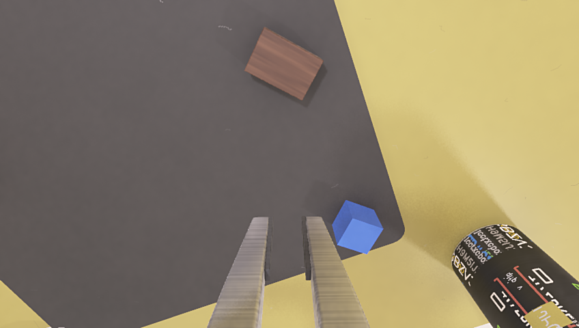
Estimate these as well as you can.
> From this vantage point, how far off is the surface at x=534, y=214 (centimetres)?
It's about 27.0 centimetres away.
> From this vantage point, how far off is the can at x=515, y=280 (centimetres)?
It's about 22.1 centimetres away.
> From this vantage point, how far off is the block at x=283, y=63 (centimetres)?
It's about 19.3 centimetres away.
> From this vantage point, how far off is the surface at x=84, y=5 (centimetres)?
It's about 19.2 centimetres away.
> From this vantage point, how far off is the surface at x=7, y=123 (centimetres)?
It's about 22.1 centimetres away.
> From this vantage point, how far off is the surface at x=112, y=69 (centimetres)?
It's about 20.8 centimetres away.
